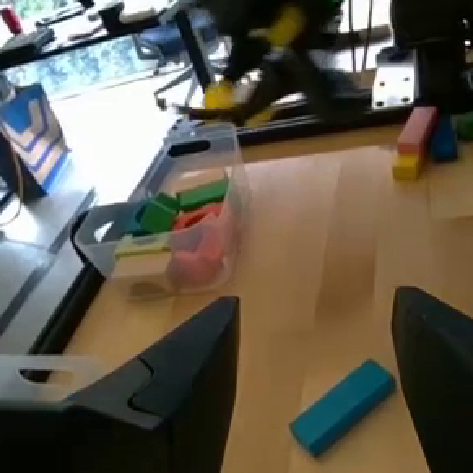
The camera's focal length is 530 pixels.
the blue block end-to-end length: 7.8 cm
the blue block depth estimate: 35.2 cm
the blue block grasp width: 2.8 cm
